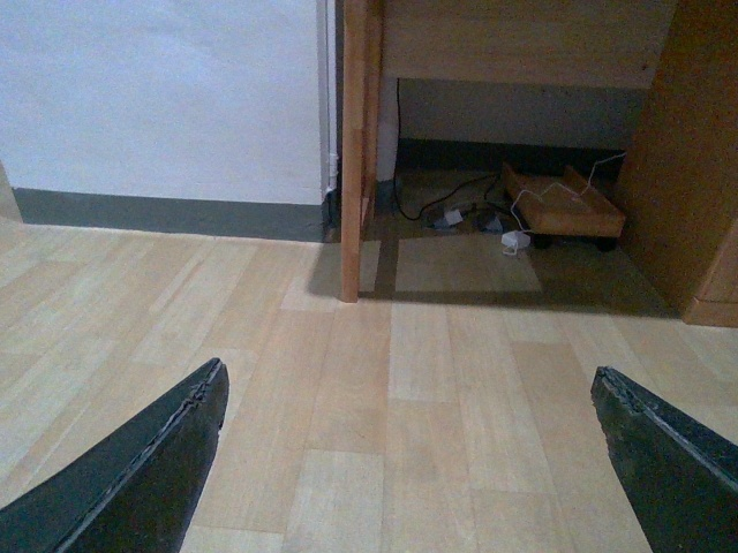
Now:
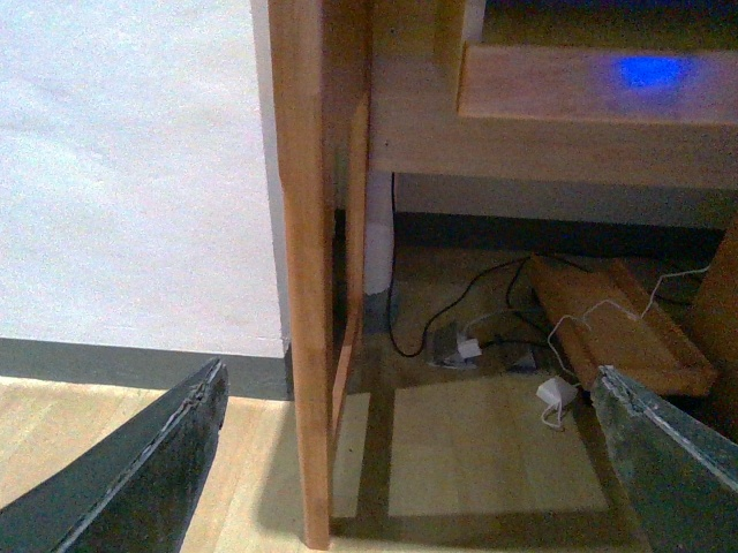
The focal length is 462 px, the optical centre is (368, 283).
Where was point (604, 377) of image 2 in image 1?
on the gripper
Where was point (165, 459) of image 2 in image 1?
on the gripper
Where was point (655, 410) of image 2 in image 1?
on the gripper
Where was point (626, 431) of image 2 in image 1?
on the gripper
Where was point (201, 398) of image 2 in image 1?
on the gripper
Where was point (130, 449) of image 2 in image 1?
on the gripper
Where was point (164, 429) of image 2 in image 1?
on the gripper
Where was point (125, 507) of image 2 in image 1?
on the gripper
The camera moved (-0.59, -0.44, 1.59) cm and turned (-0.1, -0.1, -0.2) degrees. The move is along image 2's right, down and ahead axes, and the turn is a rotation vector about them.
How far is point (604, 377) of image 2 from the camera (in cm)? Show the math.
Match in image 1: it moves with the camera, so can't triangulate
Depth ≈ 9.8 cm
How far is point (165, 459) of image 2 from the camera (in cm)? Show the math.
Match in image 1: it moves with the camera, so can't triangulate
Depth ≈ 7.6 cm
